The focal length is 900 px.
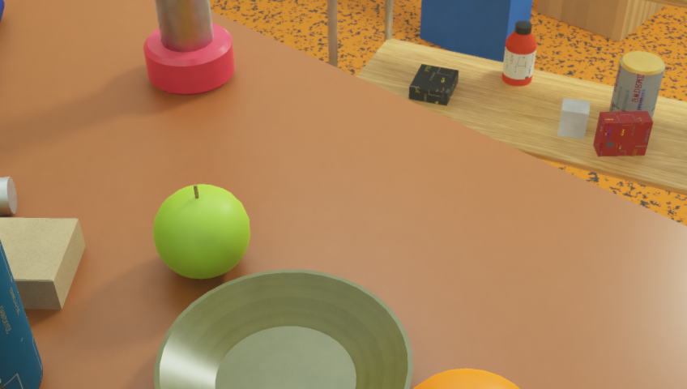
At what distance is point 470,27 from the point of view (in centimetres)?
230.0

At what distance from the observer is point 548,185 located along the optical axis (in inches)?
26.46

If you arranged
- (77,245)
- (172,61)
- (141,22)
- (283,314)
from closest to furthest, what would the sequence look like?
(283,314) → (77,245) → (172,61) → (141,22)

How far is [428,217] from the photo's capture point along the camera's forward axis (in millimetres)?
646

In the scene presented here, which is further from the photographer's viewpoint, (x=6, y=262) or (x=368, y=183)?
(x=368, y=183)

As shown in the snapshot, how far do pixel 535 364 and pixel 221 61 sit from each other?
37.8cm

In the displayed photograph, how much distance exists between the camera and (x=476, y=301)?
22.92 inches

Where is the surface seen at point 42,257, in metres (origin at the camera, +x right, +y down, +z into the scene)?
(-0.193, 0.040, 0.579)

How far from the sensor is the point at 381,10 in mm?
2564

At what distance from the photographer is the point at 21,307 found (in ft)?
1.647

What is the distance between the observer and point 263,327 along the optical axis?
56.0 cm

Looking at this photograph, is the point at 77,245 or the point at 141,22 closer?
the point at 77,245

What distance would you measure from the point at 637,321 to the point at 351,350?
0.596 ft

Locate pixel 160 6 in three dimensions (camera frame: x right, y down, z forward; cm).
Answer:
(-15.0, -15.4, 74.0)

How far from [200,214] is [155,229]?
3.5 centimetres

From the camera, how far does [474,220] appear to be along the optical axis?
643 mm

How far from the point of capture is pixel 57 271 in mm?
570

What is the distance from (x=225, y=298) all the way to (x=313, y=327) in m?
0.057

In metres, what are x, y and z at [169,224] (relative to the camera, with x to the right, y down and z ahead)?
(-0.109, 0.019, 0.567)

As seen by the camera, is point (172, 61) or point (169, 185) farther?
point (172, 61)

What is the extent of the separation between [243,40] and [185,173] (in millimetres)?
202

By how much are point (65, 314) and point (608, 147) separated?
1102 millimetres

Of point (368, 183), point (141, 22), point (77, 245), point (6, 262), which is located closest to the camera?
point (6, 262)
